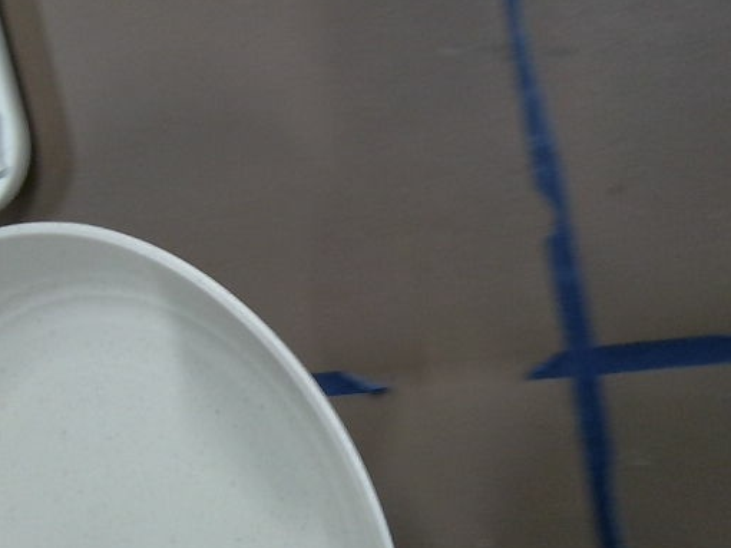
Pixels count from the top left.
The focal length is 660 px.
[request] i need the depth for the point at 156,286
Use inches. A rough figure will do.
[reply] It's roughly 7 in from the lens.
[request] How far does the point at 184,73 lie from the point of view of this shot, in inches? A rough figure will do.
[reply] The point at 184,73 sits about 11 in away.
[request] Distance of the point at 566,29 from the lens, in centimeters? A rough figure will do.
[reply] The depth is 23 cm.
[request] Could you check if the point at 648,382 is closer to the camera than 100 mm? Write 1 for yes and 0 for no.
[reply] 0
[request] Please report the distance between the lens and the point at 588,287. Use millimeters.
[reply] Approximately 235 mm.
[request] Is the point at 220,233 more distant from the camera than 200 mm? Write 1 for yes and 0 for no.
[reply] 1
